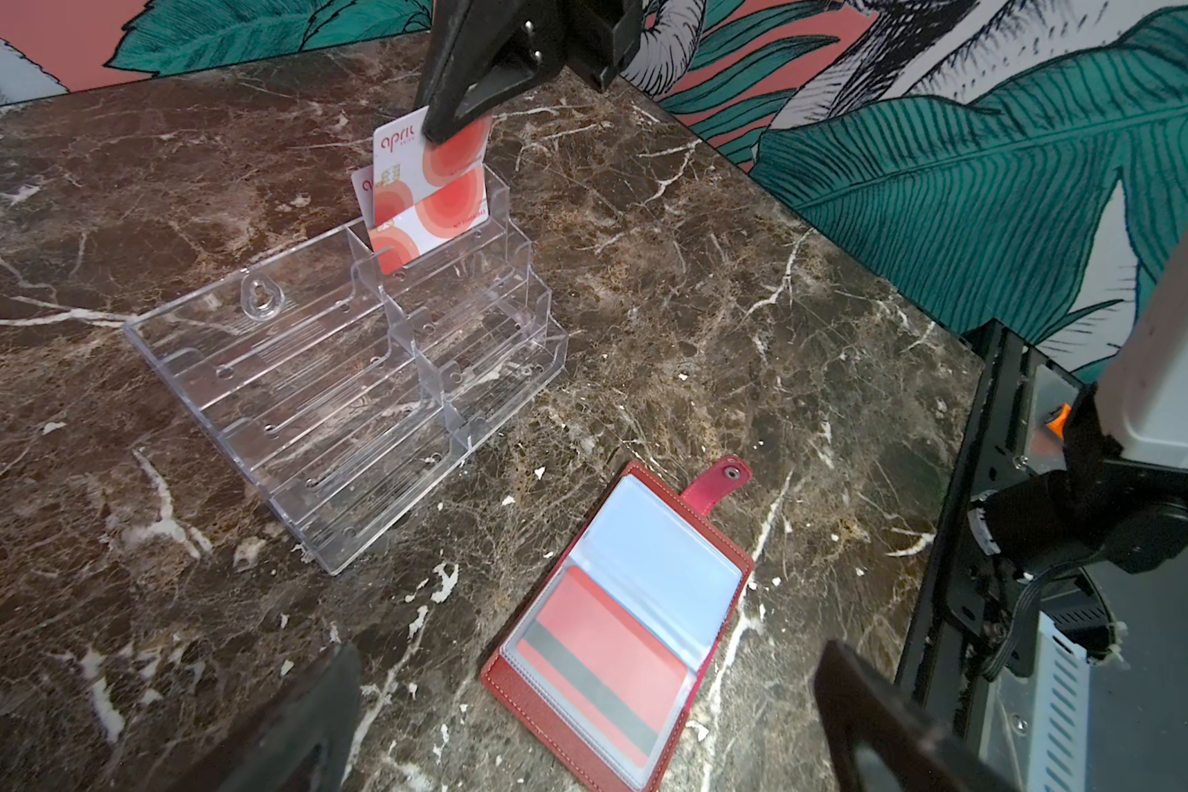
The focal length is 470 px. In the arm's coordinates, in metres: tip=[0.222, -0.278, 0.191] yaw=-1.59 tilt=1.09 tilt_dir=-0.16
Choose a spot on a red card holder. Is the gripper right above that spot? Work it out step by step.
Red card holder: at (604, 655)
Where the gripper would land: (487, 717)
Offset right in the picture ~ 0.059 m
Offset up in the picture ~ 0.027 m
Picture right, in the arm's axes = (cos(yaw), sin(yaw)) = (cos(-1.59), sin(-1.59)) = (-0.019, -1.000)
Picture up, in the arm's axes = (-sin(yaw), cos(yaw)) = (1.000, -0.019)
Move = offset right * picture right + offset up * picture up = 0.059 * (-0.019, -1.000) + 0.027 * (1.000, -0.019) = (0.026, -0.060) m
New position = tip + move = (0.222, -0.278) + (0.026, -0.060) = (0.248, -0.338) m
Length of the move = sqrt(0.026**2 + (-0.060)**2) = 0.065 m
Lined up (within 0.02 m)? 0.065 >= 0.02, so no
